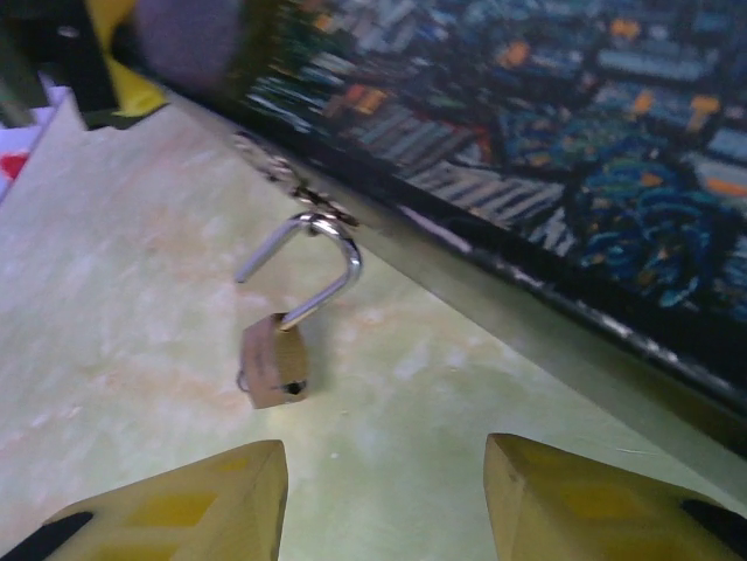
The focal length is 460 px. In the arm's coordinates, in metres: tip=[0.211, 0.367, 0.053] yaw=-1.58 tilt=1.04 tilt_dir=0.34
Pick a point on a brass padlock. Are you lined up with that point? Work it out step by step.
Brass padlock: pixel (273, 374)
Spot straight below the gripper: (463, 477)
Gap right in the picture ≈ -0.055 m
Gap up in the picture ≈ 0.033 m
Picture right, in the arm's axes = (cos(yaw), sin(yaw)) = (cos(-1.58), sin(-1.58)) = (-0.009, -1.000)
Picture up, in the arm's axes = (-sin(yaw), cos(yaw)) = (1.000, -0.009)
Move = gap right * picture right + gap up * picture up = -0.055 * (-0.009, -1.000) + 0.033 * (1.000, -0.009) = (0.033, 0.055) m
Goal = tip + move = (0.211, 0.367) + (0.033, 0.055) = (0.244, 0.422) m
Length of the move = sqrt(0.033^2 + 0.055^2) = 0.064 m
Lined up (within 0.02 m)? 0.064 >= 0.02, so no
